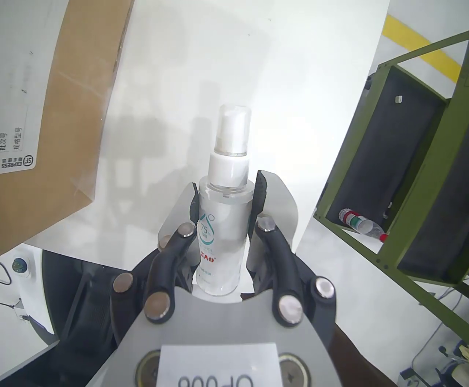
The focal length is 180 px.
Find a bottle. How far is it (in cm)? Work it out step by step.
Pixel: (225, 191)
Edges: (199, 197), (251, 203)
Span in the image = sqrt((251 - 199)**2 + (203 - 197)**2) = 52 px
True span ~ 3.3 cm
Distance = focal length * true span / span in the image = 180 * 3.3 / 52 = 11.4 cm
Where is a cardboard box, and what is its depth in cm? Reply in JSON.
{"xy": [38, 196], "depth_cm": 11.6}
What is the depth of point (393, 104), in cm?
66.0
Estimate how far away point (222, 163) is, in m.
0.101
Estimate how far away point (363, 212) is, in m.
0.781
